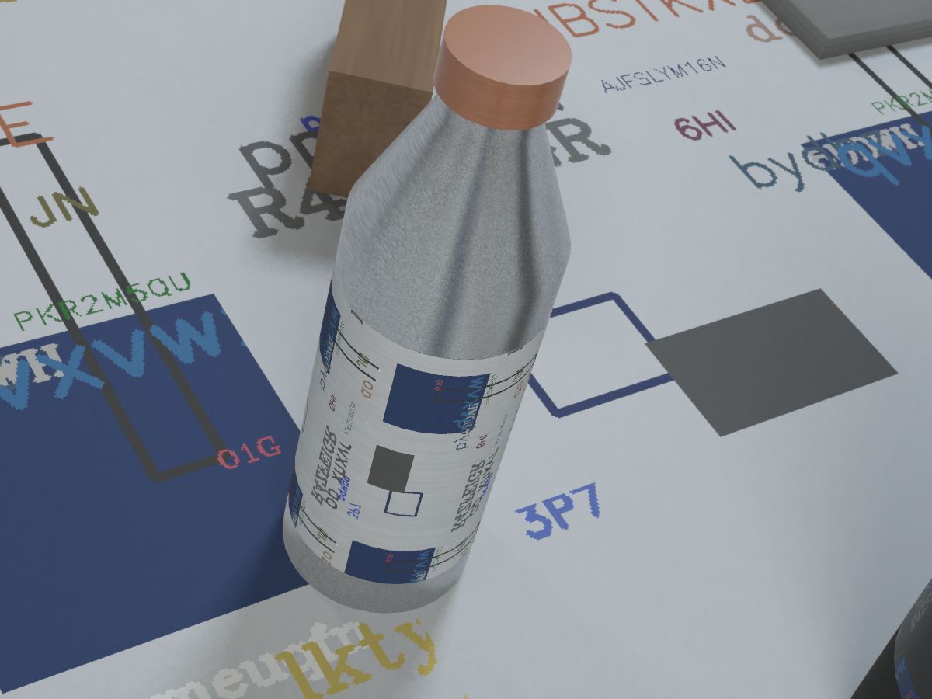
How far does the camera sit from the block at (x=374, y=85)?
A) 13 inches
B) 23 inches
B
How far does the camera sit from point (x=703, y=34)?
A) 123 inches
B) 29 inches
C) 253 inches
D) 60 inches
B
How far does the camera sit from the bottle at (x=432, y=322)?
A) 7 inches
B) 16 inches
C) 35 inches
B
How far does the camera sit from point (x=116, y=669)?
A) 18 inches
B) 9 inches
A
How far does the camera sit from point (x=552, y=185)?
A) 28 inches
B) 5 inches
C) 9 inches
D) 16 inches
D
